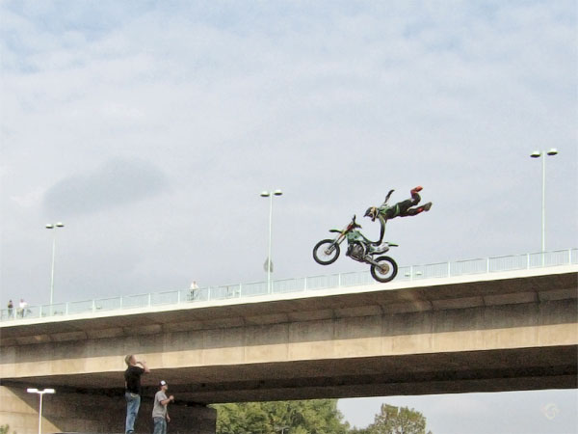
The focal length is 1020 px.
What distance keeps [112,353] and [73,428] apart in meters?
10.1

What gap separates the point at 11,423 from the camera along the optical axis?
61.9m

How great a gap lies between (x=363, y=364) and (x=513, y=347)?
30.8 ft

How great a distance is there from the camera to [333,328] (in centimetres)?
4919

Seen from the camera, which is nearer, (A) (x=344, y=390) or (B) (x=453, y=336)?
(B) (x=453, y=336)

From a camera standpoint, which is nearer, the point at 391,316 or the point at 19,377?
the point at 391,316

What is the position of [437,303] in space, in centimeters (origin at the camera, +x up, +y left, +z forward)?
(-386, -666, 4578)

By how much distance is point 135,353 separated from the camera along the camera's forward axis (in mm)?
56188

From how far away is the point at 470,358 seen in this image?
47.1 meters

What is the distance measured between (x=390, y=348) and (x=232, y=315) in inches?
354

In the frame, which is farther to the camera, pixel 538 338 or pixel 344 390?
pixel 344 390

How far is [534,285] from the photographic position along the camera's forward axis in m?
42.4

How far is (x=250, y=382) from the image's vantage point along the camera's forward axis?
62.5 meters

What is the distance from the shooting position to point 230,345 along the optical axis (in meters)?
52.4

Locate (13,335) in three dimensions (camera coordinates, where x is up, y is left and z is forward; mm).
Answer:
(-7009, 16335, 60812)

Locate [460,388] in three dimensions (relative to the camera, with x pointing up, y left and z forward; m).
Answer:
(-9.84, -9.90, 58.94)

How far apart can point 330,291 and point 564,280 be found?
35.7 ft

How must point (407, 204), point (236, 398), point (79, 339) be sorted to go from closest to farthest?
point (407, 204)
point (79, 339)
point (236, 398)

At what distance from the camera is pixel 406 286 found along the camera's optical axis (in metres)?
44.6

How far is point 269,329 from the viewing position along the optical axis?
51406 mm

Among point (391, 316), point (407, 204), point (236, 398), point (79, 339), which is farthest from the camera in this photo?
point (236, 398)

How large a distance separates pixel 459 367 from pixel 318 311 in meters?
7.78

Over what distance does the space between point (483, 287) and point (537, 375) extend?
35.8 feet
